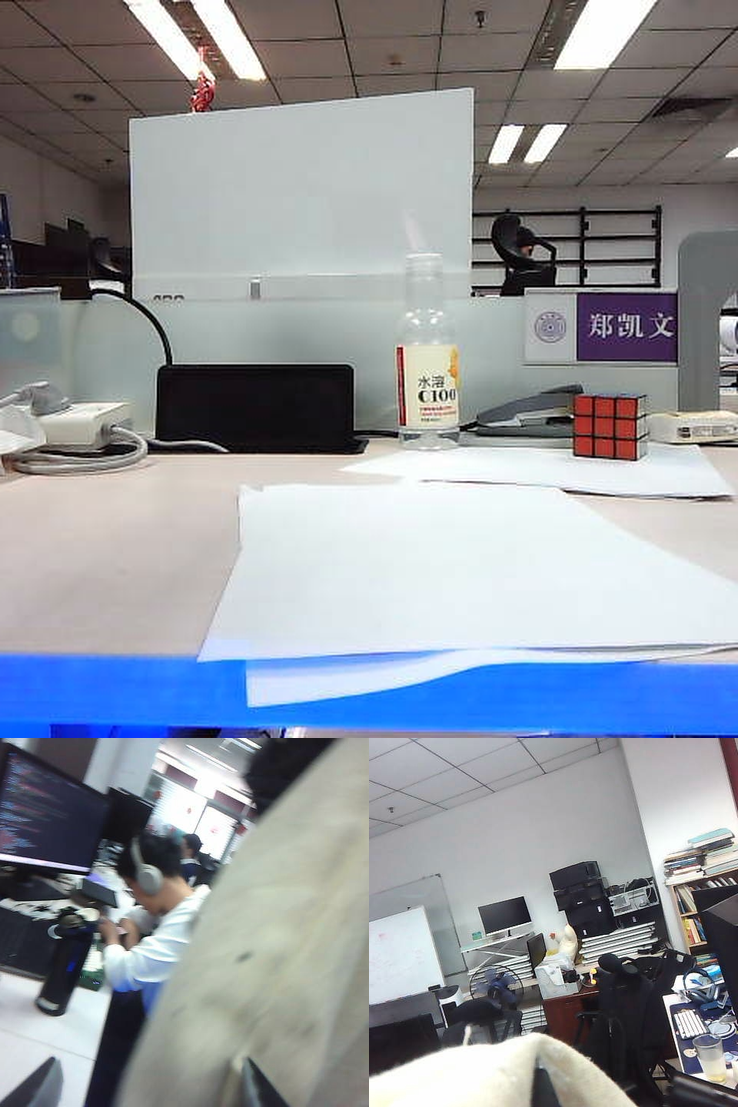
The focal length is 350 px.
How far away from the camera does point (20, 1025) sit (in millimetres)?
719

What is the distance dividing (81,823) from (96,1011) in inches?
36.72

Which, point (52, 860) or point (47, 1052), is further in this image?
point (52, 860)

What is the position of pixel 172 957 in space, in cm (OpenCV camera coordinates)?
(-3.5, 10.4, 103.1)

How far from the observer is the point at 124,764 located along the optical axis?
4.111 m

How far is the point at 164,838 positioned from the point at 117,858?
0.177 metres

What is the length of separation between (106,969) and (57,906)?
0.494 metres

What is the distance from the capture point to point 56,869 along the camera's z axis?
1471 millimetres

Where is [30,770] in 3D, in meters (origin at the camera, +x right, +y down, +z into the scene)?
(-0.502, -0.498, 1.149)

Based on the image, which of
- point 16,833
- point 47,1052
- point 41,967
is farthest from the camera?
point 16,833

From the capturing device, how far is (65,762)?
12.450ft

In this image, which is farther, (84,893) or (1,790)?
(84,893)

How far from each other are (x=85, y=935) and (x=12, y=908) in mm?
590

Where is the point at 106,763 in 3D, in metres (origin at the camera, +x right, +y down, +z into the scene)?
(-0.893, -1.827, 4.017)

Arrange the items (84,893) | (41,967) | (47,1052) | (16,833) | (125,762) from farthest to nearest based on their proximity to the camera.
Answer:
(125,762) > (84,893) > (16,833) > (41,967) > (47,1052)

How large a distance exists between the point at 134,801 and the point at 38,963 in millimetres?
2065

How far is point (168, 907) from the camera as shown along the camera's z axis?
1208 mm

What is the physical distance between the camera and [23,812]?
1188mm

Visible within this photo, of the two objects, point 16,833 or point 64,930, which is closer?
point 64,930

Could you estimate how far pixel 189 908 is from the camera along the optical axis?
1086mm

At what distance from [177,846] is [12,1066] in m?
0.853

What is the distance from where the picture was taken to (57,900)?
1.467m

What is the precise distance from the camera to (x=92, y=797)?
1504 mm
